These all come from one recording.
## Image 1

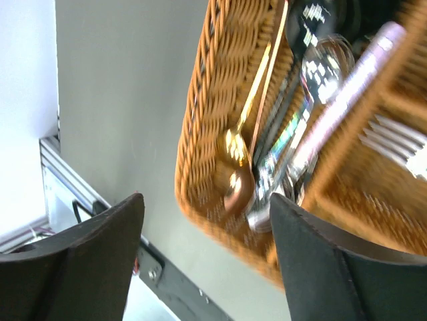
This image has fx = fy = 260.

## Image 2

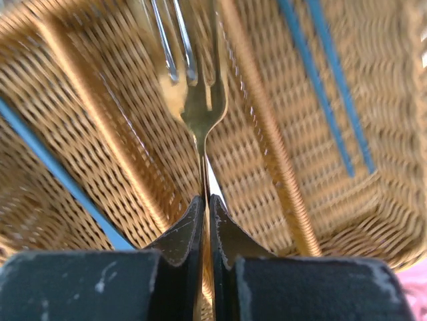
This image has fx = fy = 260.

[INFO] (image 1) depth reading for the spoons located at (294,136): 23.4 centimeters
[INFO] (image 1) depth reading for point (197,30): 27.1 centimeters
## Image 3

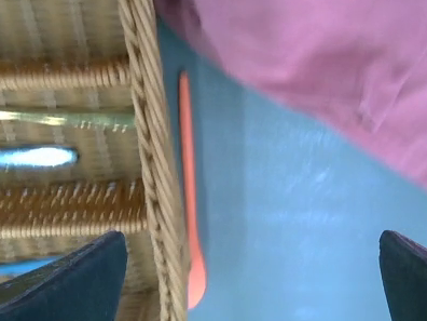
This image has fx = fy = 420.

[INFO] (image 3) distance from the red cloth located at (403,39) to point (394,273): 18.0 centimeters
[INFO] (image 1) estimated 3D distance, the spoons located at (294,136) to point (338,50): 8.0 centimeters
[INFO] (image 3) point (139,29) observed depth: 21.1 centimeters
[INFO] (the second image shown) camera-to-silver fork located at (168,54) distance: 17.2 centimeters
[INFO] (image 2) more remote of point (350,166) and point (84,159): point (350,166)
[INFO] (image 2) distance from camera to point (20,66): 16.6 centimeters
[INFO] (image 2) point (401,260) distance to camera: 21.2 centimeters
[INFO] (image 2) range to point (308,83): 19.8 centimeters
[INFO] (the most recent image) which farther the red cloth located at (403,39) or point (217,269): point (217,269)
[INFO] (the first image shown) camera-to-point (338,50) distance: 17.5 centimeters
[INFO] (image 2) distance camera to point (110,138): 14.1 centimeters
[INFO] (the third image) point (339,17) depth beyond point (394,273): 12.5 centimeters
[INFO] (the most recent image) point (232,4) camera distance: 23.5 centimeters
